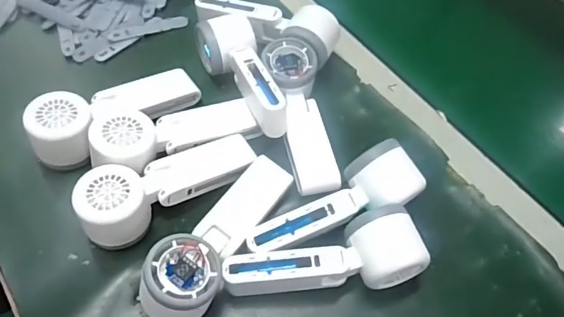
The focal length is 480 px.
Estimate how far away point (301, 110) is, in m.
0.463
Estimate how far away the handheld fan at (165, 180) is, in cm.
44.7
